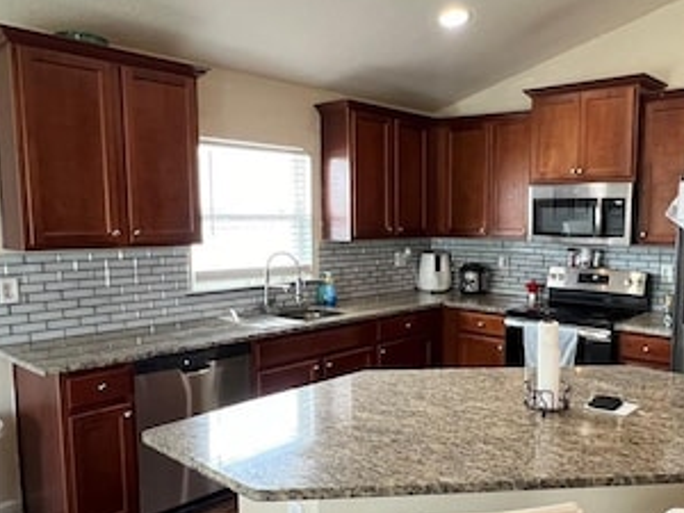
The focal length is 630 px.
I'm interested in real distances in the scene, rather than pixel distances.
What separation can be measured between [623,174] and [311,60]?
6.73 ft

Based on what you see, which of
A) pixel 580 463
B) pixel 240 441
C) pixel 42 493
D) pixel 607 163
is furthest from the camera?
pixel 607 163

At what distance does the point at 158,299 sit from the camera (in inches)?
151

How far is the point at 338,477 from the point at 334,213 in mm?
3136

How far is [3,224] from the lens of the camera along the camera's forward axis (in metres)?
3.26

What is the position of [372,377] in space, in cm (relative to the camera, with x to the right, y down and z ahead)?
(13, 47, 244)

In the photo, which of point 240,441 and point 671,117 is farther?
point 671,117

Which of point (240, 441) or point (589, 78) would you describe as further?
point (589, 78)

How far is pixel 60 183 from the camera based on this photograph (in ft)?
10.3

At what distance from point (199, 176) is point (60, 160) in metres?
0.75

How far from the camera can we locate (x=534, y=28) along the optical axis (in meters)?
3.90

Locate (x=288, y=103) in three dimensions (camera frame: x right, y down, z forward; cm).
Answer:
(-32, -100, 435)

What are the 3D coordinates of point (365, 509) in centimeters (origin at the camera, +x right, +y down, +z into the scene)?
(7, 70, 174)

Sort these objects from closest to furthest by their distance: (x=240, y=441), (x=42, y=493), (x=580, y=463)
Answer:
(x=580, y=463), (x=240, y=441), (x=42, y=493)

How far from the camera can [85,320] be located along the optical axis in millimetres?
3548

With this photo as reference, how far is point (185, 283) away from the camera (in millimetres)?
3950

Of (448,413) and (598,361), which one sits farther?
(598,361)

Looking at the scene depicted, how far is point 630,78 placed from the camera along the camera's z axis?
3.69 metres

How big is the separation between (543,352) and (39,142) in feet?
7.85

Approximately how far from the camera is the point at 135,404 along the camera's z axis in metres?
3.13

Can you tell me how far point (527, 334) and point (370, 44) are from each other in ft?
6.74

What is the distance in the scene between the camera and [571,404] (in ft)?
6.45

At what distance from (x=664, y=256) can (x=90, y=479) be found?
3.52 meters
